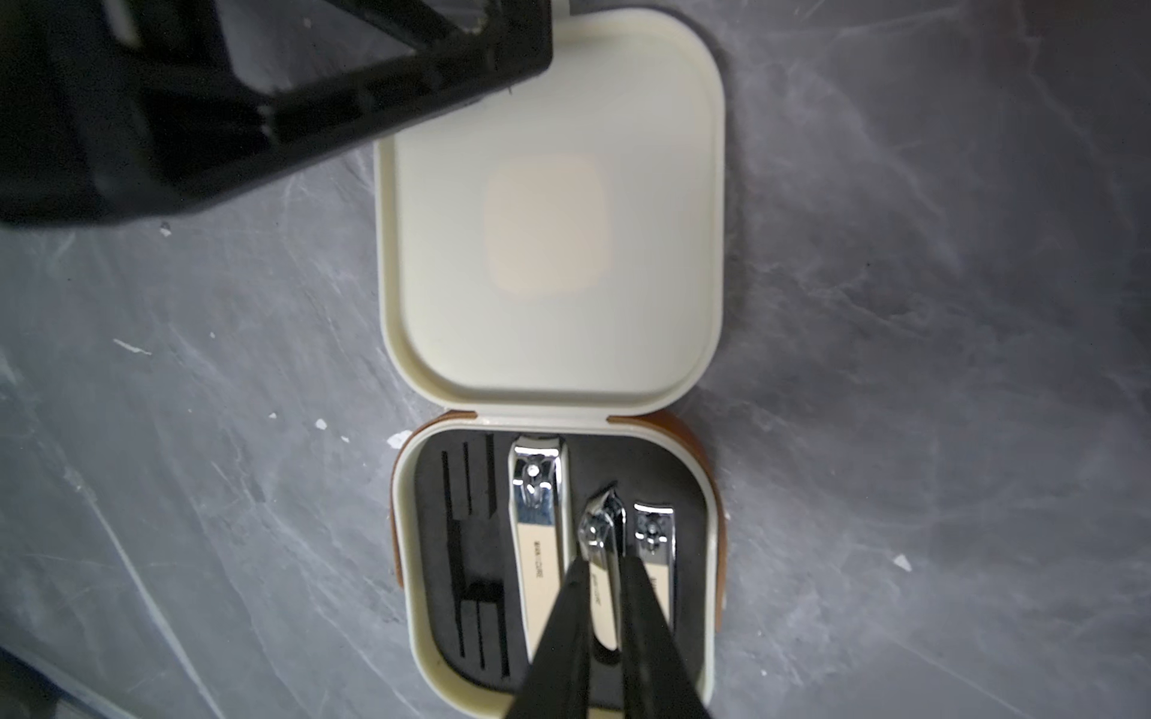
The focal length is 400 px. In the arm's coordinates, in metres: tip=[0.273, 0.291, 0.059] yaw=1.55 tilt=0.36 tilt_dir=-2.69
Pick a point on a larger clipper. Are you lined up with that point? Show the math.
Larger clipper: pixel (538, 517)
Where the gripper would land: (605, 510)
Gap right in the image ~ -0.021 m
Gap up in the image ~ -0.002 m
Image right, in the arm's axes = (cos(yaw), sin(yaw)) = (cos(1.55), sin(1.55)) = (0.021, 1.000)
Image up, in the arm's axes = (-sin(yaw), cos(yaw)) = (-1.000, 0.021)
Move = gap right * image right + gap up * image up = -0.021 * (0.021, 1.000) + (-0.002) * (-1.000, 0.021) = (0.002, -0.021) m
Goal = tip + move = (0.273, 0.291) + (0.002, -0.021) = (0.275, 0.270) m
Distance to move = sqrt(0.002**2 + (-0.021)**2) = 0.021 m
Lined up (within 0.02 m)? 0.021 >= 0.02, so no
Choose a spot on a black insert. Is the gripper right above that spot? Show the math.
Black insert: pixel (474, 547)
Where the gripper would land: (605, 510)
Gap right in the image ~ -0.047 m
Gap up in the image ~ -0.019 m
Image right, in the arm's axes = (cos(yaw), sin(yaw)) = (cos(1.55), sin(1.55)) = (0.021, 1.000)
Image up, in the arm's axes = (-sin(yaw), cos(yaw)) = (-1.000, 0.021)
Move = gap right * image right + gap up * image up = -0.047 * (0.021, 1.000) + (-0.019) * (-1.000, 0.021) = (0.018, -0.047) m
Goal = tip + move = (0.273, 0.291) + (0.018, -0.047) = (0.291, 0.244) m
Distance to move = sqrt(0.018**2 + (-0.047)**2) = 0.050 m
Lined up (within 0.02 m)? 0.050 >= 0.02, so no
